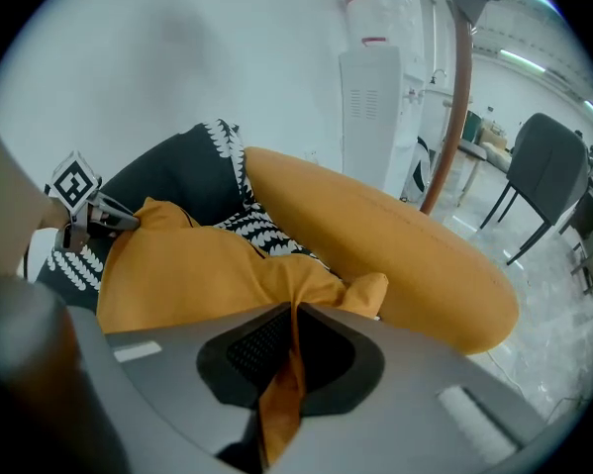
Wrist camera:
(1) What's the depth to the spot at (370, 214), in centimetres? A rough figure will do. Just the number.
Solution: 15
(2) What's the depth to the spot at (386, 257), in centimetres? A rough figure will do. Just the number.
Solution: 13
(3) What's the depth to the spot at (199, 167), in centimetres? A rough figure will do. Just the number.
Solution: 32
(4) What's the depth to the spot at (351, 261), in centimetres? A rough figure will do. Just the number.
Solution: 17
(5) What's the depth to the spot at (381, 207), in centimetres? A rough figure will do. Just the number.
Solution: 15
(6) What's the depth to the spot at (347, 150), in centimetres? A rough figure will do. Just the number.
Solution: 68
